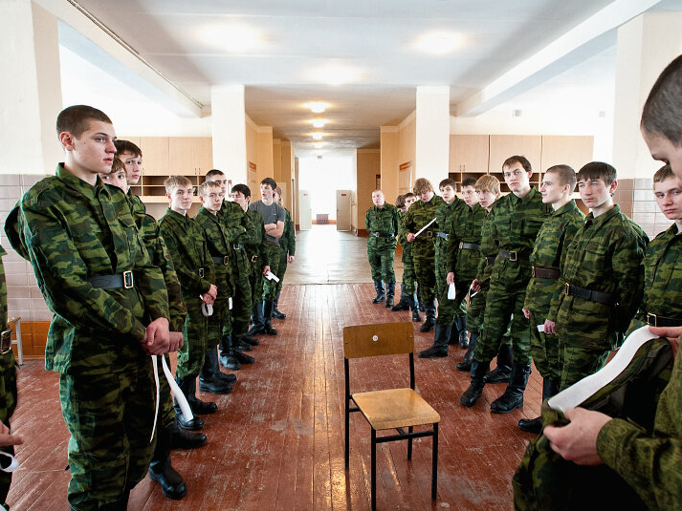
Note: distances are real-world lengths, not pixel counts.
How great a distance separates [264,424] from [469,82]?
756 centimetres

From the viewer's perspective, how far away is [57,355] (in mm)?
1756

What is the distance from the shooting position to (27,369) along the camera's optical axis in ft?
13.9

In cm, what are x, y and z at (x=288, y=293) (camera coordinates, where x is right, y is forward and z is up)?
(-80, 743, -60)

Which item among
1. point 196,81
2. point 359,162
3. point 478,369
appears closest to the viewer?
point 478,369

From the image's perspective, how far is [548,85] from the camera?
335 inches

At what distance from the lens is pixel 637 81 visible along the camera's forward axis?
4.40 metres

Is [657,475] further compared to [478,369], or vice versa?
[478,369]

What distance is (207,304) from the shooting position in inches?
130

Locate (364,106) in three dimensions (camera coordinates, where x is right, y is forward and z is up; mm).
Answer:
(561, 10627, 3318)

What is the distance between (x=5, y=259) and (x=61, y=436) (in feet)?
6.83

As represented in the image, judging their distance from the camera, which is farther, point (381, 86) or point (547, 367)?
point (381, 86)

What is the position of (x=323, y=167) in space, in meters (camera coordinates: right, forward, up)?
(-0.89, 26.75, 4.90)

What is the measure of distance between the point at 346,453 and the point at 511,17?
16.5 feet

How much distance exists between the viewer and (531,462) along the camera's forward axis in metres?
1.00

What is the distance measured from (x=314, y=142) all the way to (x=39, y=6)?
1341 cm

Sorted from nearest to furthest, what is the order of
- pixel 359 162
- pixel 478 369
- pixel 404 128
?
pixel 478 369
pixel 404 128
pixel 359 162

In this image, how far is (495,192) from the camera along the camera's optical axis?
4300 millimetres

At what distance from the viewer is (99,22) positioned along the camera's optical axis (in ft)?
18.4

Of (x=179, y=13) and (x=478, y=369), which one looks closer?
(x=478, y=369)

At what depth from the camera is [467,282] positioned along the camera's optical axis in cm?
442

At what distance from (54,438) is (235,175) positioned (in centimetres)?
664

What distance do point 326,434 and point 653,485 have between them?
2.41 meters
